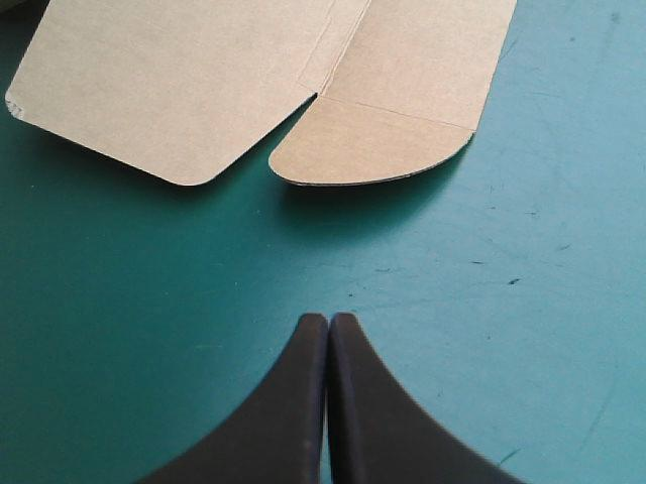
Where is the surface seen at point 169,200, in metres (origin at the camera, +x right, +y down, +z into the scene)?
(-0.083, -0.010, 0.273)

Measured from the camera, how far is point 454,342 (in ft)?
0.739

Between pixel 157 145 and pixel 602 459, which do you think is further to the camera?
pixel 157 145

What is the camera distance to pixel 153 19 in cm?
31.2

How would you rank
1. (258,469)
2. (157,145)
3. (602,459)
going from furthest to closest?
(157,145), (602,459), (258,469)

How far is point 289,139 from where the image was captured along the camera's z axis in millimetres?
282

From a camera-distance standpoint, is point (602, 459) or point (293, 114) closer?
point (602, 459)

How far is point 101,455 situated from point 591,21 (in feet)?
1.229

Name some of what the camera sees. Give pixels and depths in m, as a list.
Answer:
- lid panel [152, 91]: 0.295 m

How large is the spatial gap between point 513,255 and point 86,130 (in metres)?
0.238

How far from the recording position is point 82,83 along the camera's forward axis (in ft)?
0.956

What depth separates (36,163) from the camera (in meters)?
0.292

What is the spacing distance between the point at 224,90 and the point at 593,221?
8.51 inches

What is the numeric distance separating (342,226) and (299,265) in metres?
0.032

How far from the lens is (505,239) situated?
252 mm

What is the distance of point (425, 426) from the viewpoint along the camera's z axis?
0.074 m

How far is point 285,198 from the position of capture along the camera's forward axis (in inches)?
10.65

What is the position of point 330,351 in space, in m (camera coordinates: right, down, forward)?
(0.002, 0.026, 0.099)
